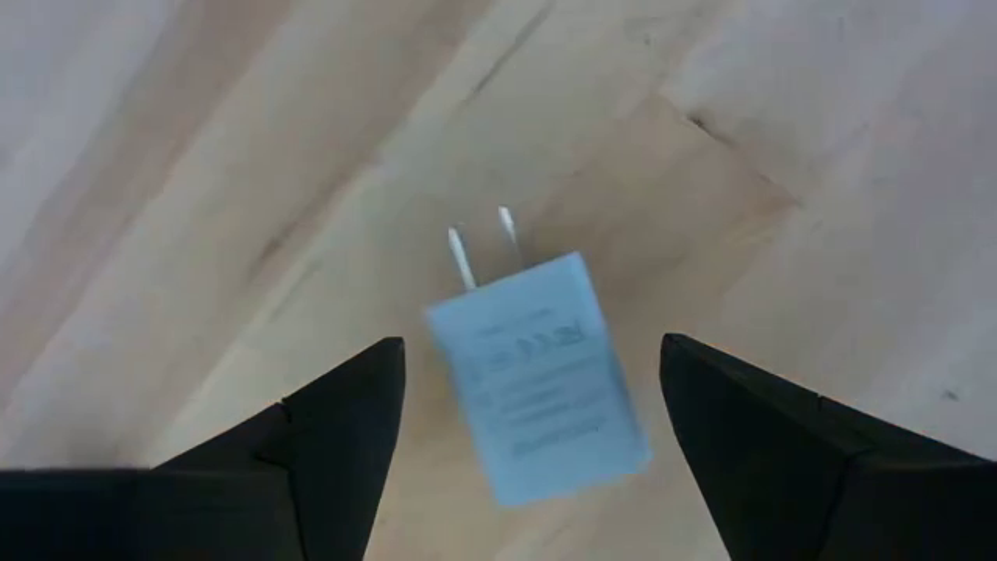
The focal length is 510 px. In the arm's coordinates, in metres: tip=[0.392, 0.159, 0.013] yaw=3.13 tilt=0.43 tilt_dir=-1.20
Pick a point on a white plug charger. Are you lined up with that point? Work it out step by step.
White plug charger: pixel (538, 382)
Spot straight below the gripper: (544, 360)
Gap right in the picture ≈ -0.002 m
Gap up in the picture ≈ -0.005 m
Picture right, in the arm's axes = (cos(yaw), sin(yaw)) = (cos(3.13), sin(3.13)) = (-1.000, 0.012)
Picture up, in the arm's axes = (-sin(yaw), cos(yaw)) = (-0.012, -1.000)
Move = gap right * picture right + gap up * picture up = -0.002 * (-1.000, 0.012) + (-0.005) * (-0.012, -1.000) = (0.002, 0.005) m
Target = tip + move = (0.392, 0.159) + (0.002, 0.005) = (0.394, 0.164) m
Length of the move = sqrt(0.002^2 + 0.005^2) = 0.005 m
Lined up (within 0.02 m)? 0.005 < 0.02, so yes
